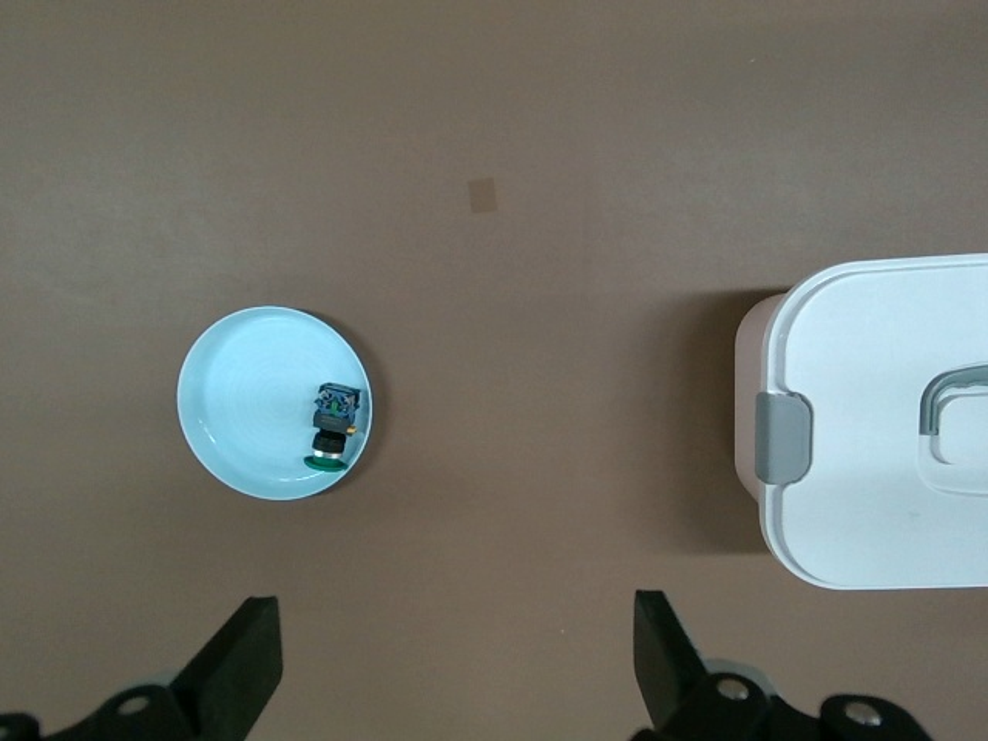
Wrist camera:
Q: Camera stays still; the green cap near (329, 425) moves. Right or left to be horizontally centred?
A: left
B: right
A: B: right
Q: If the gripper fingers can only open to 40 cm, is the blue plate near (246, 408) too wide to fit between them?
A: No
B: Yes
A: A: No
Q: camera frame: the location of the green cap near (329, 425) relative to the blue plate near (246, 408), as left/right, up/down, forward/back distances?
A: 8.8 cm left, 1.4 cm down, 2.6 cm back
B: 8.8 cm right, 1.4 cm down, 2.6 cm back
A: B: 8.8 cm right, 1.4 cm down, 2.6 cm back
